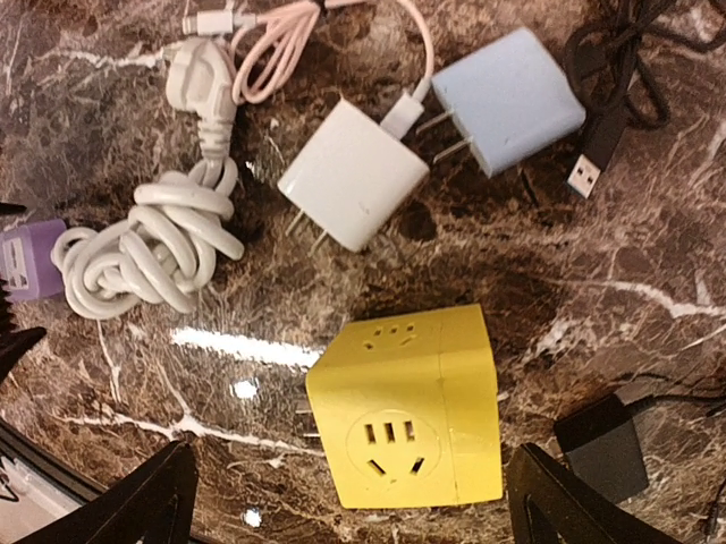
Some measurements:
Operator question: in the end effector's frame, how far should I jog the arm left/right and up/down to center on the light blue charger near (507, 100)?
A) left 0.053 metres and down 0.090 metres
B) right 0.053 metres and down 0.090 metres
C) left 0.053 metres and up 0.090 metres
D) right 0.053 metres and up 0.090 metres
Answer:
D)
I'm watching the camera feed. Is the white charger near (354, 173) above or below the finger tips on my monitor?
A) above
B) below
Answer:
A)
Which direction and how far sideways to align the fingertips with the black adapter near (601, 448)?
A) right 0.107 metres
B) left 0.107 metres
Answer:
A)
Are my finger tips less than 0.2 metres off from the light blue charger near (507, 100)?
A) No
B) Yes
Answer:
B)
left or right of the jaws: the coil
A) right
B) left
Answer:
B)
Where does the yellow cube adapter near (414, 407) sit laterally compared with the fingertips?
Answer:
Right 0.019 metres.
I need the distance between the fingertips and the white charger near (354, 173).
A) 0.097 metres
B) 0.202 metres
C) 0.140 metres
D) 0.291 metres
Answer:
A)
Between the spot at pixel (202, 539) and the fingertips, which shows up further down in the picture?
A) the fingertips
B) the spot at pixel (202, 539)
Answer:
B)
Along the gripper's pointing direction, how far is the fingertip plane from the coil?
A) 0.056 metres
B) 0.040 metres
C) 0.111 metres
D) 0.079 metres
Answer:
D)
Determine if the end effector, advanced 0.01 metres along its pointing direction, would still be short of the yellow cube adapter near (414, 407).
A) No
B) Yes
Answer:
B)
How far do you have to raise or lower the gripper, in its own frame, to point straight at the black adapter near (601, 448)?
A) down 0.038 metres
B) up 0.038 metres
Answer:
A)
